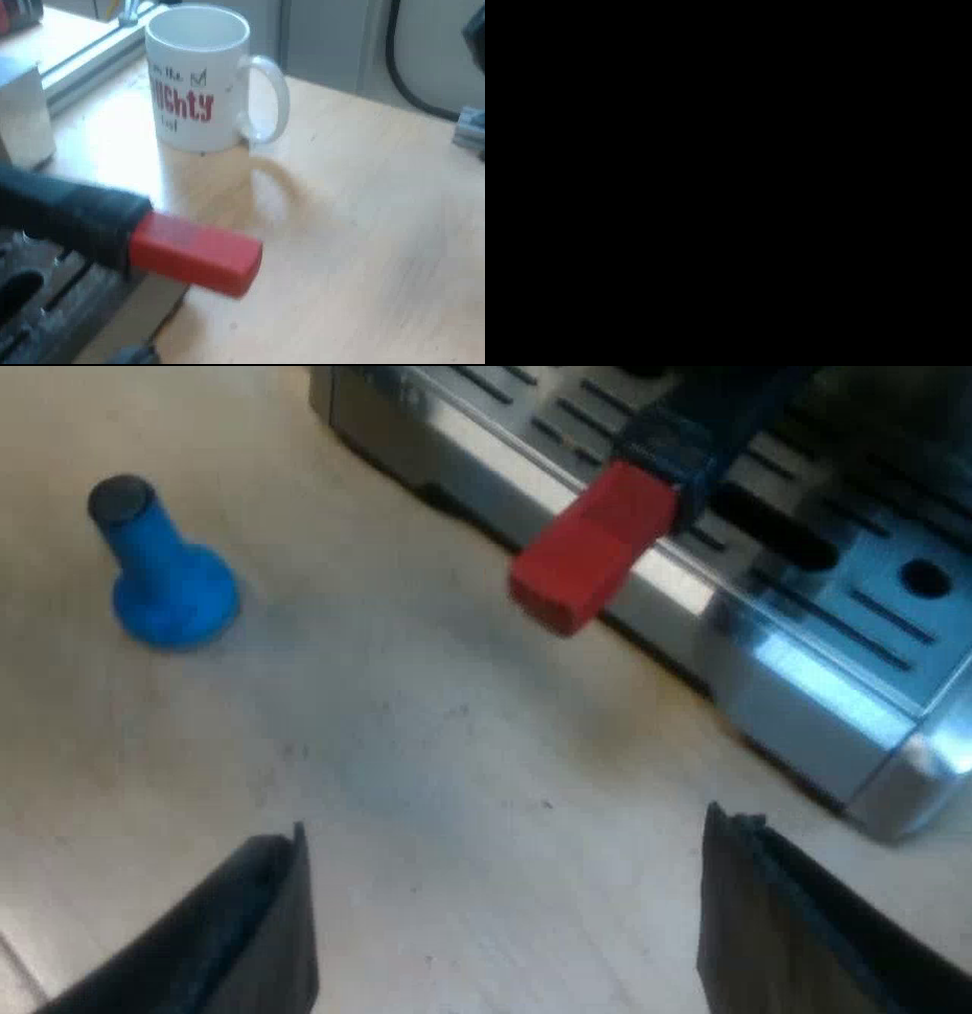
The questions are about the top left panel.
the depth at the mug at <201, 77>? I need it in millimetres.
487 millimetres
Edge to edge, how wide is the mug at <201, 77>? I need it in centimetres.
10.3 centimetres
